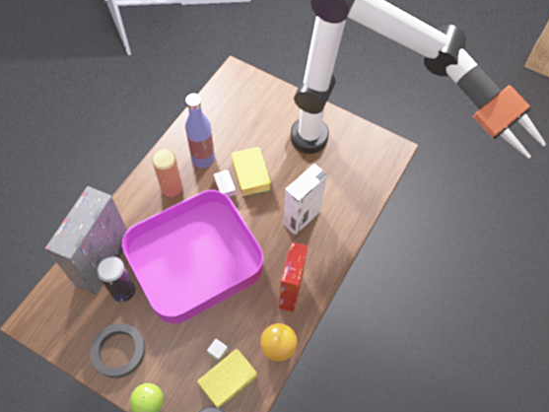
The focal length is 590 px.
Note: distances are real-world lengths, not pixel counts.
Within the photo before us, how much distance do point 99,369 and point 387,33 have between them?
88.9 cm

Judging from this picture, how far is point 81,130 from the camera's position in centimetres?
263.8

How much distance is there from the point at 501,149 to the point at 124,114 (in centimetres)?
171.8

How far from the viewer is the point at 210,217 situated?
1.393 metres

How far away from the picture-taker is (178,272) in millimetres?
1326

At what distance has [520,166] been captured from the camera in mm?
2587

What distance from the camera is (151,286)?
4.297 feet

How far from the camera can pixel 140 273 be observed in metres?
1.324

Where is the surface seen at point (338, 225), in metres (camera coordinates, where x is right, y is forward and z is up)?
(0.153, 1.391, -0.046)

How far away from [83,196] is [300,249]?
446mm

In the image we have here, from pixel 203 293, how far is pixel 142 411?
0.909 ft

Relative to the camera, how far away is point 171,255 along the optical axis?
1345 mm

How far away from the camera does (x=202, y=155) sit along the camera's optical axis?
1410mm

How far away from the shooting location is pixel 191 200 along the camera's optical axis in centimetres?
136.5

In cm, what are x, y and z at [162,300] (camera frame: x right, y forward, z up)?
(-24.5, 129.5, -20.6)

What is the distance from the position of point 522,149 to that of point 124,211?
0.905 metres

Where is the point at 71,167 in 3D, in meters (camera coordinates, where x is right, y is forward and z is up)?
(-0.871, 2.547, 0.167)

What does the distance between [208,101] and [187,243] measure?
418mm
